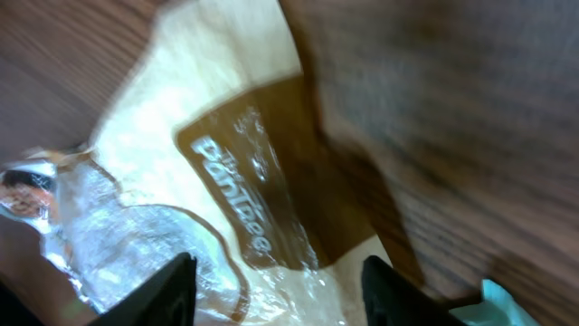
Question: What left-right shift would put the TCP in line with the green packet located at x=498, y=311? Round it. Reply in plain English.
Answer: For the green packet located at x=498, y=311: 8 cm to the right.

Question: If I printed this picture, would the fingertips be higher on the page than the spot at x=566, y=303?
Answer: Yes.

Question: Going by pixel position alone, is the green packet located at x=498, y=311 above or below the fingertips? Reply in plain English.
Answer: In the frame, the green packet located at x=498, y=311 is below the fingertips.

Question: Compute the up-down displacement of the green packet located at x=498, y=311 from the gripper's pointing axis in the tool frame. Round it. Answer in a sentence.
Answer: The green packet located at x=498, y=311 is 3 cm down.

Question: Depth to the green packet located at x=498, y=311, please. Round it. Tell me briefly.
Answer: Around 11 cm.

